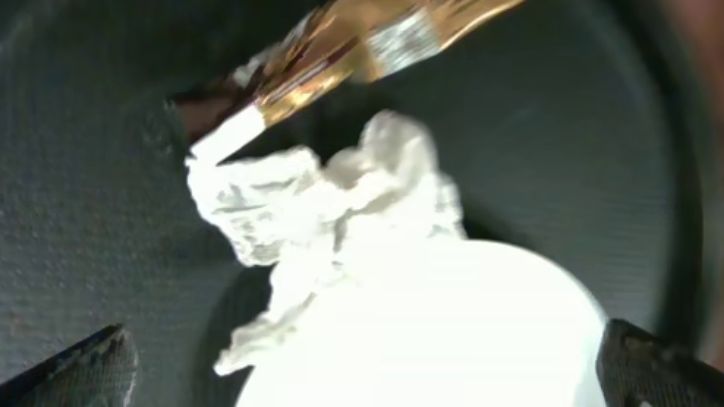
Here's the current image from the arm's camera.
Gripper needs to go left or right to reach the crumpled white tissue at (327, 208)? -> left
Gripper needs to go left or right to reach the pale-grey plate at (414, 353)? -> right
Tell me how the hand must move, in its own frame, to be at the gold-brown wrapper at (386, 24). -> right: 0.6 centimetres / up: 4.7 centimetres / forward: 11.3 centimetres
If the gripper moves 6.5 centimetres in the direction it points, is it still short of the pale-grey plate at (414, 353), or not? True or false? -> true
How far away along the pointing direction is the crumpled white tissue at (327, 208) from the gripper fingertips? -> 8.9 centimetres
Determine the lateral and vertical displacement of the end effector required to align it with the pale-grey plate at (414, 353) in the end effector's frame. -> right: 1.9 centimetres / down: 9.0 centimetres
